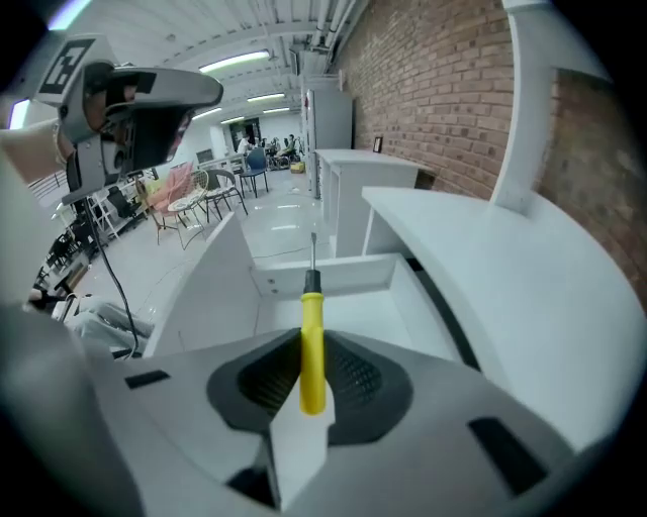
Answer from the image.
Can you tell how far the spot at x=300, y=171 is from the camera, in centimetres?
392.9 centimetres
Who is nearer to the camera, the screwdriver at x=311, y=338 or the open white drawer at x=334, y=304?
the screwdriver
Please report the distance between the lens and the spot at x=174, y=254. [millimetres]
1409 millimetres
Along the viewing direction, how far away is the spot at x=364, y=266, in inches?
11.2 inches
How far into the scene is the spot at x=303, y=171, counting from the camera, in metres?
3.964 metres
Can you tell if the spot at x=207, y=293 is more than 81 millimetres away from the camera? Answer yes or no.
yes
